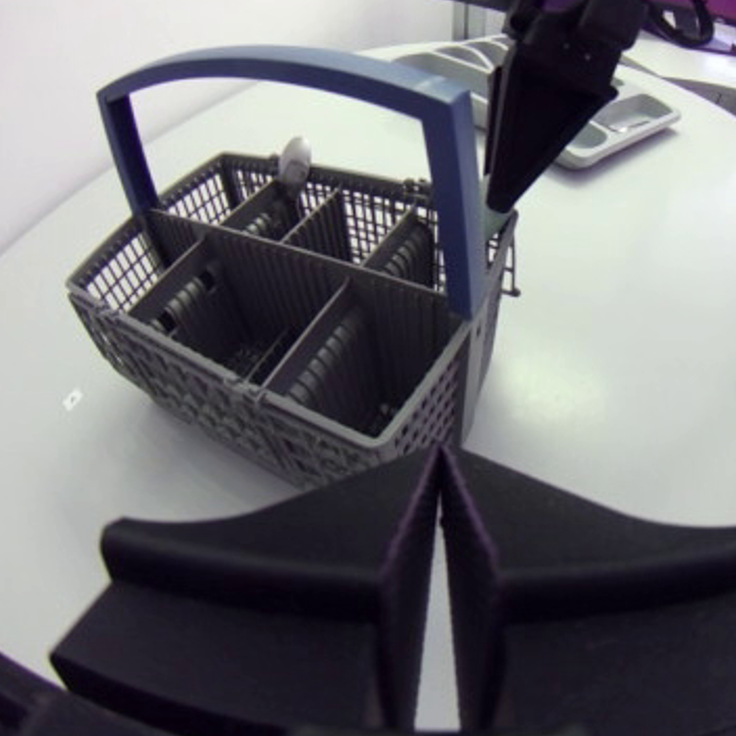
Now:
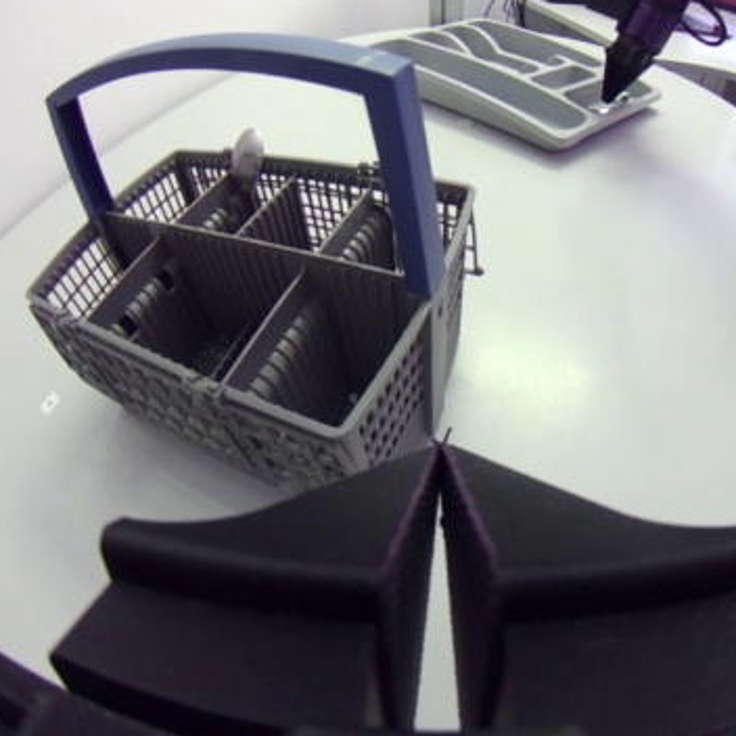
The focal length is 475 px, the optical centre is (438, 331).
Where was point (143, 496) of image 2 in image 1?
[169, 491]
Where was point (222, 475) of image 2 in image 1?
[250, 475]
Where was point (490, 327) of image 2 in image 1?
[514, 339]
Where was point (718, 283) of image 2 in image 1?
[733, 301]
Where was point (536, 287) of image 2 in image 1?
[558, 302]
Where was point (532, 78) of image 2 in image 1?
hidden
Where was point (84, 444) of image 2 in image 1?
[108, 441]
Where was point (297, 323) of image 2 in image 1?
[338, 332]
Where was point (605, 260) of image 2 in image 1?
[625, 277]
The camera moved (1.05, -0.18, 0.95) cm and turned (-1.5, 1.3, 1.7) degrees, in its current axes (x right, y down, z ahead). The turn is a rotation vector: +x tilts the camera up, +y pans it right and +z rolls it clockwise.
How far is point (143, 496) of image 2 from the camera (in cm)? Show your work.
In image 1: (169, 491)
Lens distortion: too large to triangulate
Estimated depth ≈ 24.3 cm
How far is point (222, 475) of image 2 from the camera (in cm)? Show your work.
In image 1: (250, 475)
Lens distortion: too large to triangulate
Estimated depth ≈ 25.6 cm
